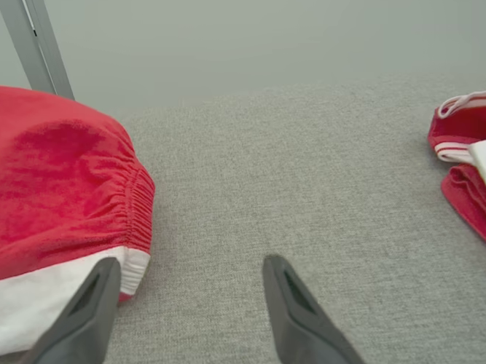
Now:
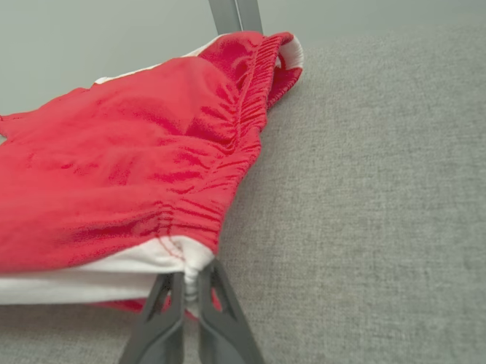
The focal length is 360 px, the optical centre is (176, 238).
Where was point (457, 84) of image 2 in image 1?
[152, 142]
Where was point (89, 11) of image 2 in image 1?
out of view
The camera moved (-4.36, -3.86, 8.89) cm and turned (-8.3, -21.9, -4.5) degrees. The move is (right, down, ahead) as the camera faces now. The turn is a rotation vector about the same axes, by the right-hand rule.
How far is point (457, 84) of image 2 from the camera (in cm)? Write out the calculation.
In image 1: (152, 142)
Lens distortion: too large to triangulate
Depth by eye ≈ 17.5 cm
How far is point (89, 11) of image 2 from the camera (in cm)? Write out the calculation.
In image 1: out of view, so can't triangulate
Depth by eye ≈ 62.0 cm
